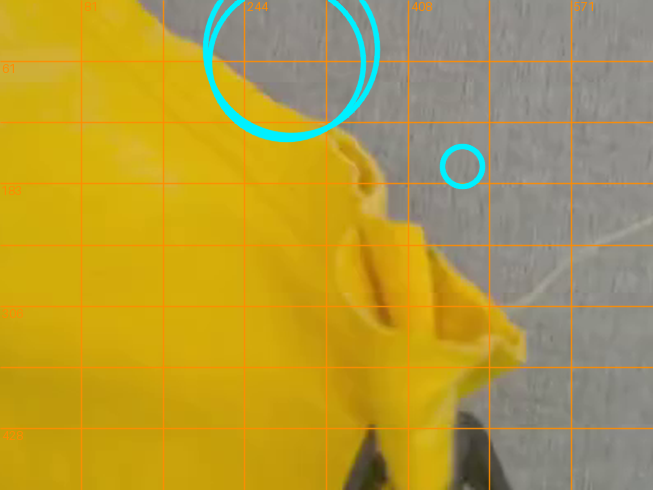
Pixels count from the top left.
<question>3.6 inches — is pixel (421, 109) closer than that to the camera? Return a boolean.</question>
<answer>False</answer>
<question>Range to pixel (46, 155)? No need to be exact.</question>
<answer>8 inches.</answer>
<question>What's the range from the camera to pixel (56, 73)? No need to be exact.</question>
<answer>9 inches.</answer>
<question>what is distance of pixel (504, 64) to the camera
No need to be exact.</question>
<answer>9 inches.</answer>
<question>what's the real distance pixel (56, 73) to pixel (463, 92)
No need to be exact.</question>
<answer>4 inches.</answer>
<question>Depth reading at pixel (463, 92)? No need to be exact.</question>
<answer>9 inches.</answer>
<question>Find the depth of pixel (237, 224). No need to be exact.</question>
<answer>8 inches.</answer>
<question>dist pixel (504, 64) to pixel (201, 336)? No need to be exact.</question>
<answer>4 inches.</answer>
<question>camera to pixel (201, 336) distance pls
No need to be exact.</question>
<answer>7 inches.</answer>
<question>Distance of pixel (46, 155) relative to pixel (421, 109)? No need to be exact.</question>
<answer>4 inches.</answer>
